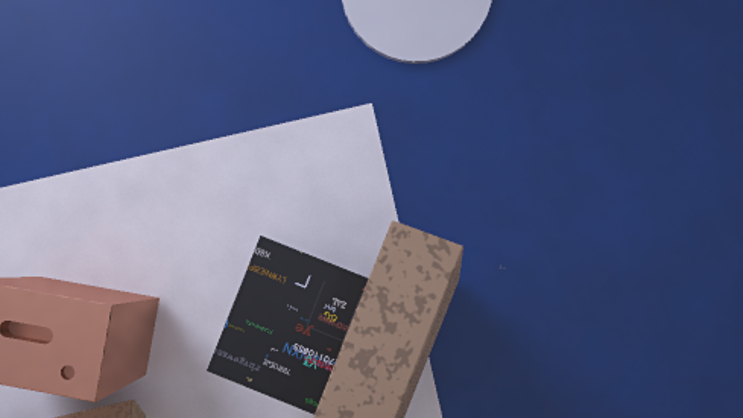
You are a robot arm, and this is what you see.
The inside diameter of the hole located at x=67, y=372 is 0.3 inches.
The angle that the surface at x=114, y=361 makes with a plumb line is 0°.
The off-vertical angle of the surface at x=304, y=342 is 90°.
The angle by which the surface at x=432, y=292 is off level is 12°.
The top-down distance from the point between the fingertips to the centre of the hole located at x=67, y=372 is 4.9 inches.
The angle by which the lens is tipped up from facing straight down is 7°.
